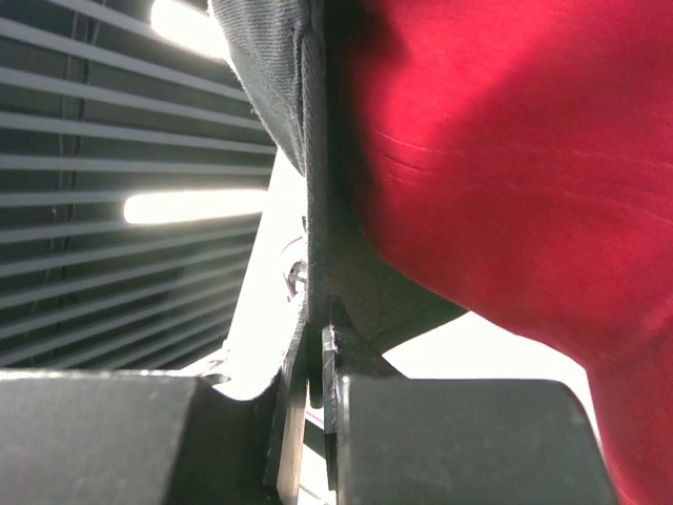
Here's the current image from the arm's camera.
Along the viewing direction, how far away is pixel [104, 169] (feet)? Round it. Just the number. 6
Checking: how far is pixel [146, 146] from my camera right now (feet)? Round it. Just the number. 7
What is the distance between the camera and pixel [156, 321] (feet)? Round it. Just the number. 8
In this picture, how far from the camera is pixel [116, 48] (feet)? Round it. Just the number. 6
Looking at this photo, is pixel [274, 275] or pixel [203, 205] farther from where the picture was taken? pixel [203, 205]
Tell me the distance from the viewpoint to pixel [41, 92]. I need it in feet. Round it. Just the number. 5
Measure how far pixel [104, 169] and pixel [274, 275] are from each other. I need it in feet. Round it. Just the number. 4
